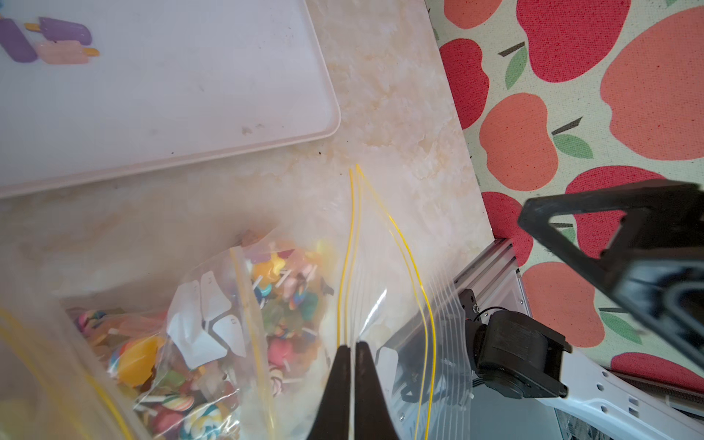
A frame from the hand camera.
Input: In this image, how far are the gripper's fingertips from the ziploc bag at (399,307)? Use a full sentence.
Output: From the fingertips, the distance to the ziploc bag at (399,307) comes to 29.0 cm.
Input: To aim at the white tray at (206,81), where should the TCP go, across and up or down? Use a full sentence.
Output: Aiming the tool tip at the white tray without moving forward requires 14.3 cm to the left and 8.9 cm up.
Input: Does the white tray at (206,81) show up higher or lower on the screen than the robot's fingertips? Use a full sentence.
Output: The white tray at (206,81) is higher in the frame.
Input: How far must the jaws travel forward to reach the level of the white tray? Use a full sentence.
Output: The gripper's remaining advance to be level with the white tray is 22.0 cm.
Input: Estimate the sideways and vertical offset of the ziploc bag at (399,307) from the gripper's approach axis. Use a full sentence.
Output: The gripper should go 7.8 cm to the right and 19.0 cm down.
